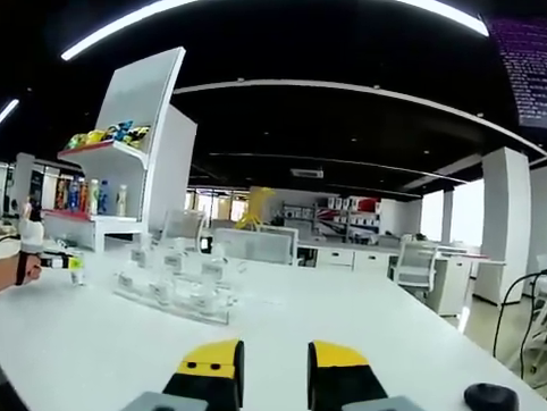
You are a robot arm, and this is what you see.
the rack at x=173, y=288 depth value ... 1.6ft
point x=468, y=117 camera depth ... 7.6ft
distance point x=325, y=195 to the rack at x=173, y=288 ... 16.1ft
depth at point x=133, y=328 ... 1.1ft
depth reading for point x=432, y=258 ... 7.0ft
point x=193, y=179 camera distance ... 18.1ft
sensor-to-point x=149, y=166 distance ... 4.1ft
